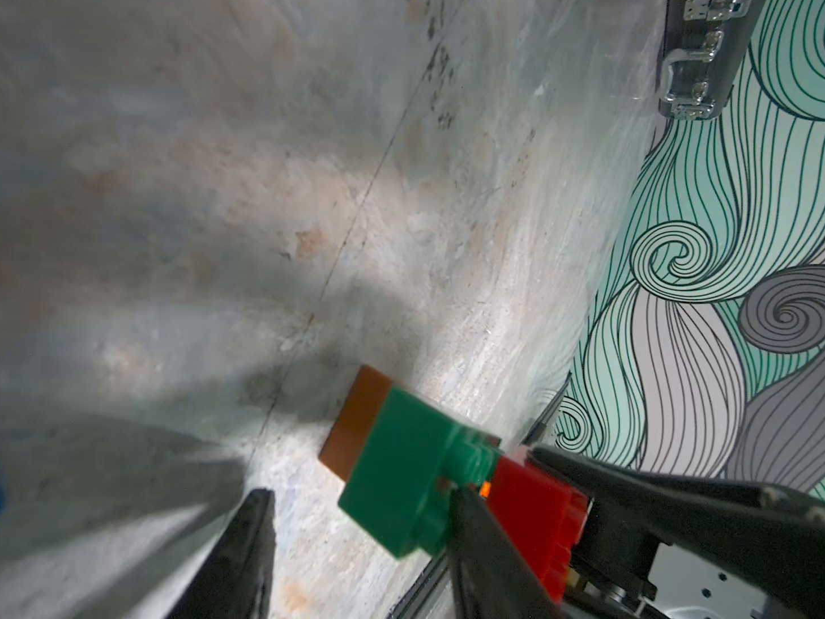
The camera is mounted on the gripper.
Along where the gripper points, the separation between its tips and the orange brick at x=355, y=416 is 0.03 meters.
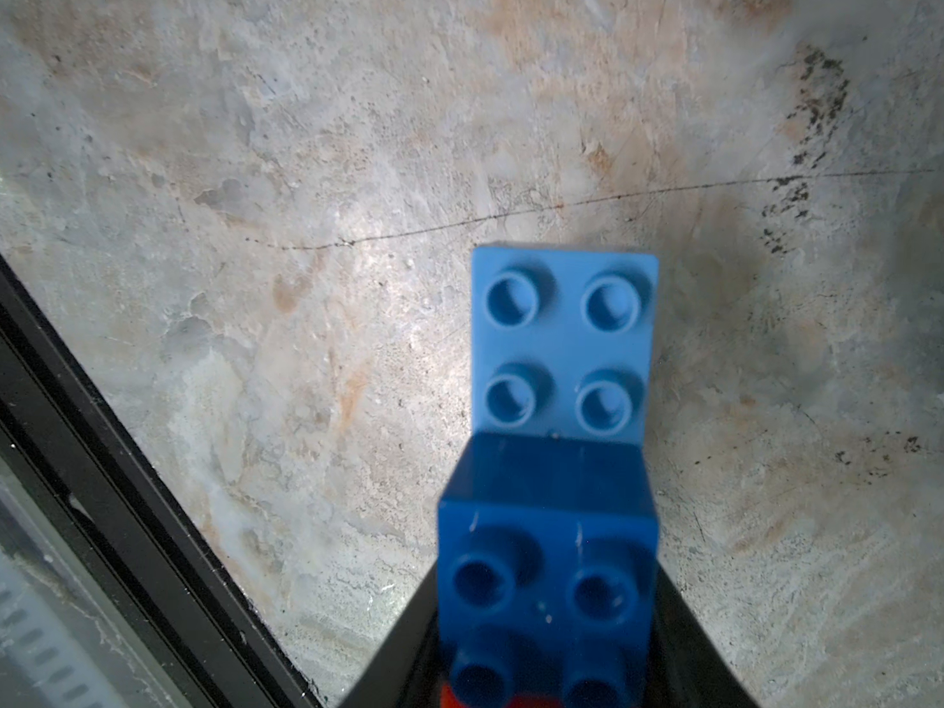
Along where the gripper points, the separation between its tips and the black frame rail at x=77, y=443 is 0.08 meters.
